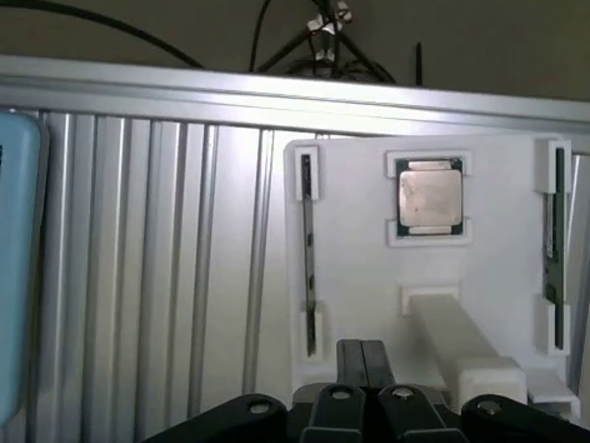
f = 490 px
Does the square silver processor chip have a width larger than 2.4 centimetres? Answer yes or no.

Yes.

